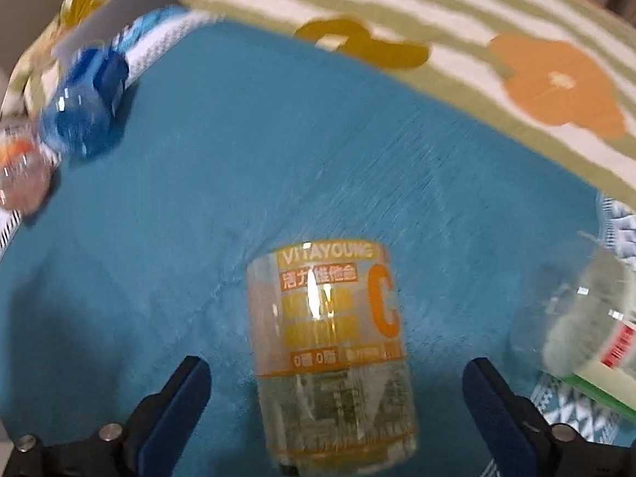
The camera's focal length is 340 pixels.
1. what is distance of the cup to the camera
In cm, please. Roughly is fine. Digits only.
10
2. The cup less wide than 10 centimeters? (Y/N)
Y
